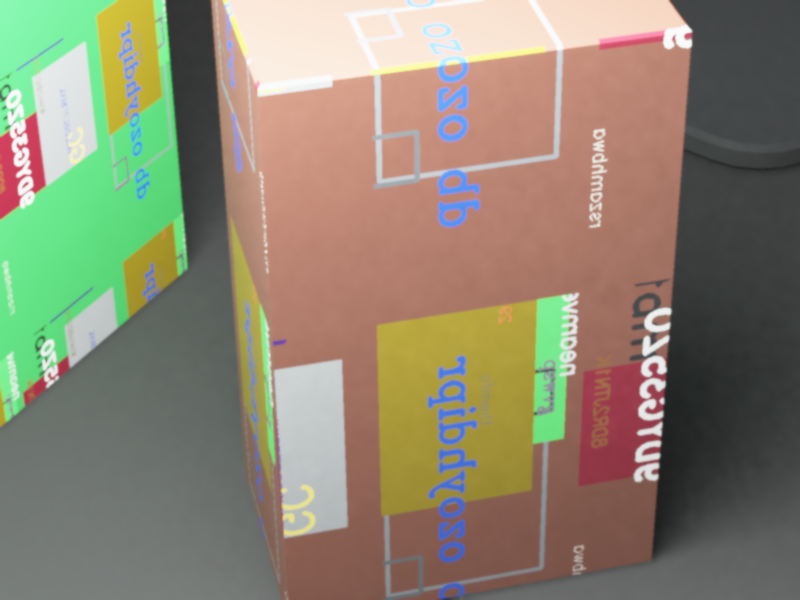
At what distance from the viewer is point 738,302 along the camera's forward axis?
655 millimetres

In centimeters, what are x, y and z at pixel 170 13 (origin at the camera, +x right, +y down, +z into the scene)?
(-8.6, -10.7, 80.7)

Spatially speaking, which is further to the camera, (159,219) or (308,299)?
(159,219)

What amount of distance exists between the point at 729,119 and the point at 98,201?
22.4cm

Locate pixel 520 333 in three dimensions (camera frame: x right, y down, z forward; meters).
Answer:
(0.028, 0.008, 0.507)

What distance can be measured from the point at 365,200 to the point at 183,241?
199 mm

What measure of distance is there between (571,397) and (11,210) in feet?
0.544

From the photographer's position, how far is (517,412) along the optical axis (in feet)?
1.710

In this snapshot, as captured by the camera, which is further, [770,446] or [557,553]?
[770,446]

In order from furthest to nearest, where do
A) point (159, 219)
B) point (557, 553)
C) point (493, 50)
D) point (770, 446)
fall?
point (159, 219) → point (770, 446) → point (557, 553) → point (493, 50)

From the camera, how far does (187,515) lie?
0.580 metres

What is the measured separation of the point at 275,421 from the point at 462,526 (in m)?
0.061

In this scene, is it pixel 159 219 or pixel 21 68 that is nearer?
pixel 21 68

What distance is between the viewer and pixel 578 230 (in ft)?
1.620

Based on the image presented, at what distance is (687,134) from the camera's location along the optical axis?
0.717 metres

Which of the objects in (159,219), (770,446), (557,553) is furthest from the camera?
(159,219)

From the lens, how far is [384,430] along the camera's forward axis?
514mm

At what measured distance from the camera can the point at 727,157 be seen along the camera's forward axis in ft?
2.334

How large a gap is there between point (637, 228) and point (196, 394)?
174mm

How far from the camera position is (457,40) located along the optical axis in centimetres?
46.6

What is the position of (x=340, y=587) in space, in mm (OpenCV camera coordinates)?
(-15, 72, 540)

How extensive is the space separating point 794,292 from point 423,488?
18.0 centimetres

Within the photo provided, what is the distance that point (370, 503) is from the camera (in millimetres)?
527
